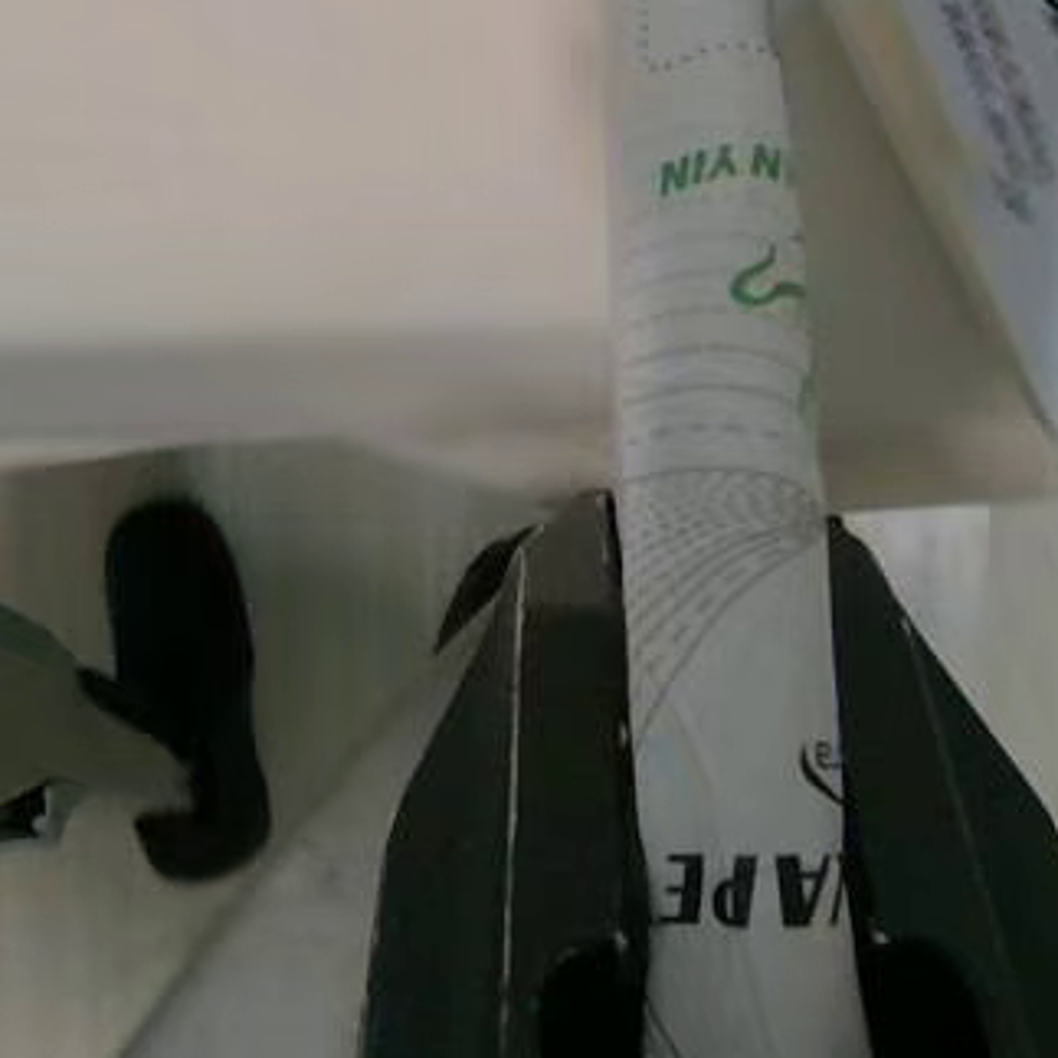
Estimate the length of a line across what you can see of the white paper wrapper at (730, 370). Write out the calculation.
Physical size ~ 1.2 cm
Edges: (617, 375), (810, 367)
Apparent size = sqrt((810 - 617)**2 + (375 - 367)**2) = 193 px
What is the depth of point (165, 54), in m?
0.247
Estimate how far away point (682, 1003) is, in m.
0.065
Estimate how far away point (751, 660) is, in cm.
7.1
